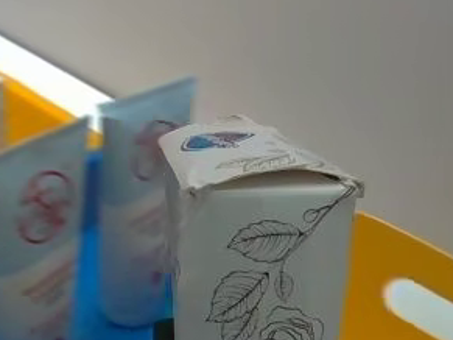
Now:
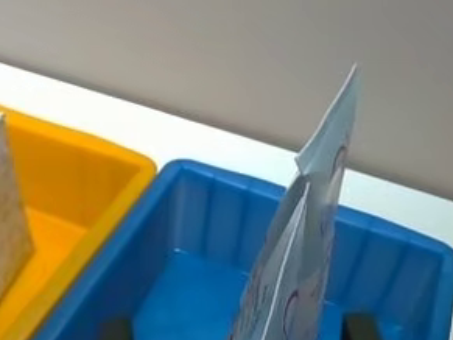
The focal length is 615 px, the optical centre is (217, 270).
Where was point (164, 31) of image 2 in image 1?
[173, 67]
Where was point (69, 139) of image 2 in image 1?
[53, 114]
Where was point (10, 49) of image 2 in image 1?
[69, 63]
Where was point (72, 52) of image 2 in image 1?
[110, 72]
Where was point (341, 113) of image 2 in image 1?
[166, 97]
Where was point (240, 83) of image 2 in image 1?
[222, 117]
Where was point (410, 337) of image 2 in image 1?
hidden
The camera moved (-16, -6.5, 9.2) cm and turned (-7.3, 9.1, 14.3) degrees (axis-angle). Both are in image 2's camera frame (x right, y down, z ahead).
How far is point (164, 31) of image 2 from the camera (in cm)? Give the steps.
Same point in image 1: (173, 67)
Lens distortion: small
Corrected for the turn = (173, 67) rotated by (7.3, -9.1, -14.3) degrees = (5, 0)
Shift in x = 5 - 164 = -159 px
Pixels from centre = 5 - 217 = -212 px
Depth = (focal length · move right - pixels from centre · move ahead) / shift = (615 · (-16) - (-212) · 9.2) / (-159) = (-9840 - (-1950.4)) / (-159) = -7889.6 / (-159) = 49.6 cm
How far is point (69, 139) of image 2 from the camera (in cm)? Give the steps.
Same point in image 1: (53, 114)
Lens distortion: small
Corrected for the turn = (53, 114) rotated by (7.3, -9.1, -14.3) degrees = (-114, 79)
Shift in x = -114 - 69 = -183 px
Pixels from centre = -114 - 217 = -331 px
Depth = (focal length · move right - pixels from centre · move ahead) / shift = (615 · (-16) - (-331) · 9.2) / (-183) = (-9840 - (-3045.2)) / (-183) = -6794.8 / (-183) = 37.1 cm
